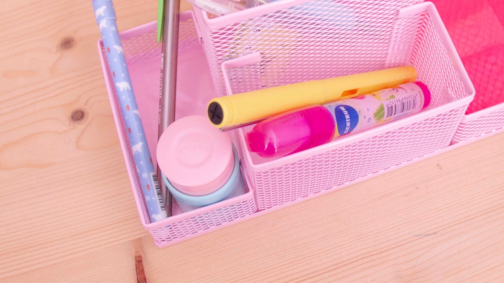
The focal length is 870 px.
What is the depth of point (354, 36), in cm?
44.1
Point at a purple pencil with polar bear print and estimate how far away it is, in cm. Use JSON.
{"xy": [120, 73], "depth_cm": 45.0}
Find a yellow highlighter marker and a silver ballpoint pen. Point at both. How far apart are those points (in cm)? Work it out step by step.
Yellow highlighter marker: at (301, 96), depth ≈ 42.0 cm
Silver ballpoint pen: at (169, 50), depth ≈ 45.8 cm
Offset in the image plane ≈ 7.3 cm
Depth offset = 45.8 - 42.0 = 3.8 cm
Total distance = √(offset in the image plane² + depth offset²) = √(7.3² + 3.8²) = 8.2 cm
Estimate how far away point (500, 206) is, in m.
0.459
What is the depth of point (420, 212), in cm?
46.0
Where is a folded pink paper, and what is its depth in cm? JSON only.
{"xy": [499, 25], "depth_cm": 45.9}
